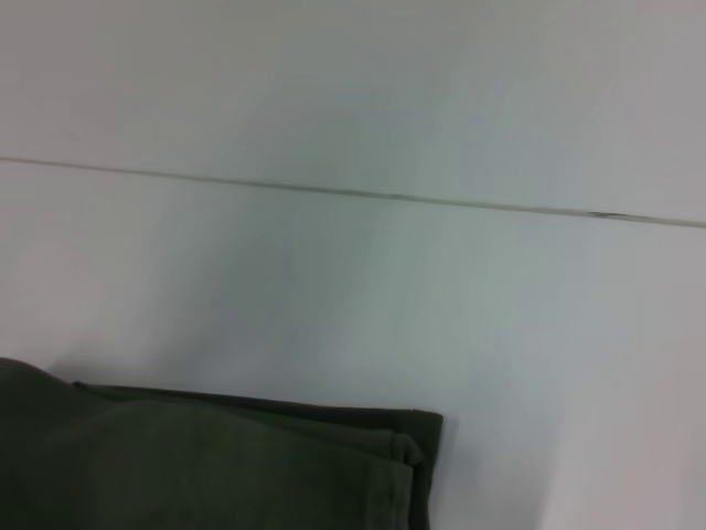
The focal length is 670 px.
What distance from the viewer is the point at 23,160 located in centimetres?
51.3

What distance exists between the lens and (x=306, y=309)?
0.362 metres

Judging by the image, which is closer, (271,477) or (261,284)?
(271,477)

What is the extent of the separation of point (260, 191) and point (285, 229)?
1.56 inches

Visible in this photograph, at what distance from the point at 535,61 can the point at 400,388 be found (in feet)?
0.776

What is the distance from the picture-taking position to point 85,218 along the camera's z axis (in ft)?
1.490

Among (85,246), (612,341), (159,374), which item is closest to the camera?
(612,341)

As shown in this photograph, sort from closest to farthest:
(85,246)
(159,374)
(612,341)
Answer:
1. (612,341)
2. (159,374)
3. (85,246)

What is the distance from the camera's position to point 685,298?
312mm

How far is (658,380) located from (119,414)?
26.0 centimetres

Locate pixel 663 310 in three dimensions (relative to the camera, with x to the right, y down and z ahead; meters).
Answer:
(0.140, 0.020, 0.311)

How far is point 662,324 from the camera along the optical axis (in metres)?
0.307

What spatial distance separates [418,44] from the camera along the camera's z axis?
0.468m

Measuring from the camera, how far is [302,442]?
31.5cm

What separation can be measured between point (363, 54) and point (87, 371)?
11.03 inches

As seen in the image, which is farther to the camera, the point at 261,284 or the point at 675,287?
the point at 261,284

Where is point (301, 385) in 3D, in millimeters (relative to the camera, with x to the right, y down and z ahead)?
(-29, 59, 335)

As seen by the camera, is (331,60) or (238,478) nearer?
(238,478)

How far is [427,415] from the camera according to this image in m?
0.309

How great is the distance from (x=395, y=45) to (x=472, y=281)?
21.1cm

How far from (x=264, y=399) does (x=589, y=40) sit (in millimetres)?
300

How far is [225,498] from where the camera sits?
1.023 feet

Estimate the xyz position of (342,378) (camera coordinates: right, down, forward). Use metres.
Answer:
(-0.009, 0.055, 0.332)
